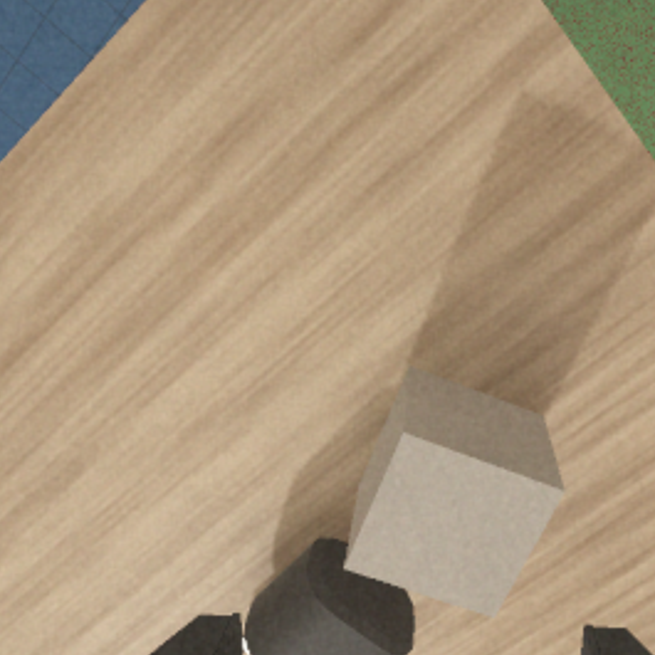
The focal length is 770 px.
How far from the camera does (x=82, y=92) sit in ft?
0.717

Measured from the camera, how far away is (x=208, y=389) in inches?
9.55

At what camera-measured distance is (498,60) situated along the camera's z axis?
0.201 m

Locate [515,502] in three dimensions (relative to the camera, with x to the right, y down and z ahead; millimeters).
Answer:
(48, 45, 192)

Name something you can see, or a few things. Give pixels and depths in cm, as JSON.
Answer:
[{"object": "charger", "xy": [327, 629], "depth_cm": 22.5}, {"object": "cube", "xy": [453, 495], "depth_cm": 19.3}]

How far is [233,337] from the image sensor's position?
236mm

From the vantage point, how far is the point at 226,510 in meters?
0.257

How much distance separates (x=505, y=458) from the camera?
0.195 m

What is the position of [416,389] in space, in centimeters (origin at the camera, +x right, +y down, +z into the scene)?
(2.5, 1.8, 21.6)

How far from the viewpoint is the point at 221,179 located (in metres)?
0.221

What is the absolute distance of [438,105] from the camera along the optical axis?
0.676 ft
